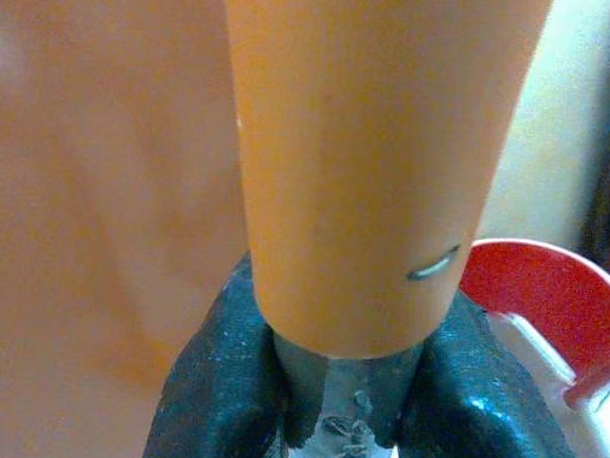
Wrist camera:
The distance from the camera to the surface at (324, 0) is 1.8 in.
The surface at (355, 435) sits 2.8 in from the camera.
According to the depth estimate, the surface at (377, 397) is 2.6 in from the camera.
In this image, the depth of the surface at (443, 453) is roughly 2.5 in.
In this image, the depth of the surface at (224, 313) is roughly 2.7 in.
